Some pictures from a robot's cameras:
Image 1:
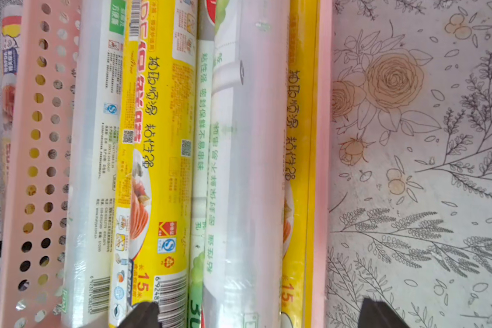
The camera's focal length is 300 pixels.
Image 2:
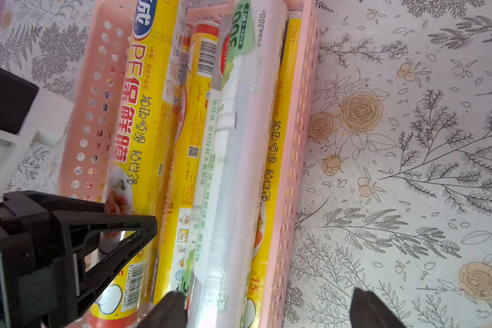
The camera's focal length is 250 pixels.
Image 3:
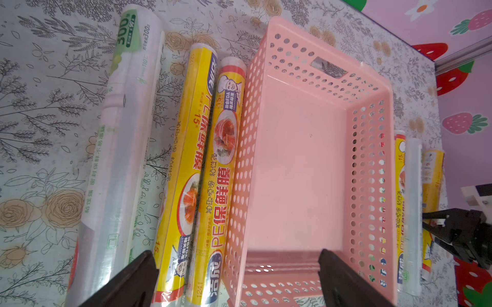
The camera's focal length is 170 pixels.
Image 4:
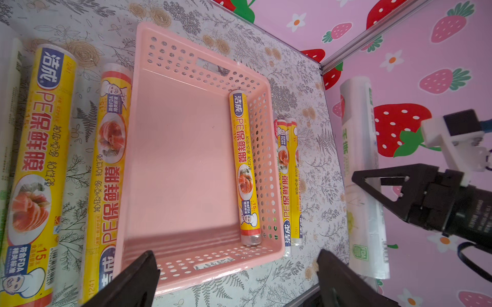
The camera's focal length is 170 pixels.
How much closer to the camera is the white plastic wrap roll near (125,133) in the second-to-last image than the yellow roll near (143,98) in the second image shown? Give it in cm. 5
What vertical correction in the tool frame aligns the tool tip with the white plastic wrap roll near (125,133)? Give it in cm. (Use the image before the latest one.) up by 3
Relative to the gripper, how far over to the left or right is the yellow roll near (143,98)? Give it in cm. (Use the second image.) left by 11
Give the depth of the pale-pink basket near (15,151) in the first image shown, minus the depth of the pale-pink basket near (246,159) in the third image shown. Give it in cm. 5
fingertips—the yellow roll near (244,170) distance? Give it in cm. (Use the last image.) 25
